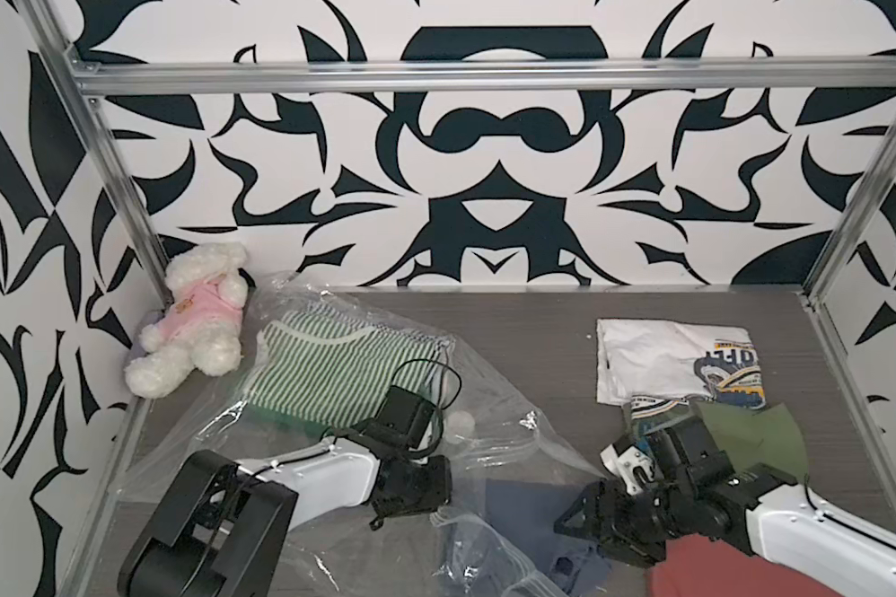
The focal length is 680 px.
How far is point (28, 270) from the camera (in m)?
0.88
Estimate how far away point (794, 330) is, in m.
1.21
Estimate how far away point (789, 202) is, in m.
1.14
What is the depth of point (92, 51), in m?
0.93
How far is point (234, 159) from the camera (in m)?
1.06
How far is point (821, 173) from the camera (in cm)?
109.4
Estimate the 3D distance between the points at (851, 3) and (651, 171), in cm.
33.4
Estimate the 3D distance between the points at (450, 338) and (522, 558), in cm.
41.5
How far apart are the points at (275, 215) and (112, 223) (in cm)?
25.2
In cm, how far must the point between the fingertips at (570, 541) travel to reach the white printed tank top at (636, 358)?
38.3
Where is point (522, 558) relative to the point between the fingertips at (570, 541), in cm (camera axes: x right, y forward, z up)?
-6.1, -2.4, -1.4
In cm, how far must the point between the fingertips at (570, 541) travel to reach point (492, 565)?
10.4
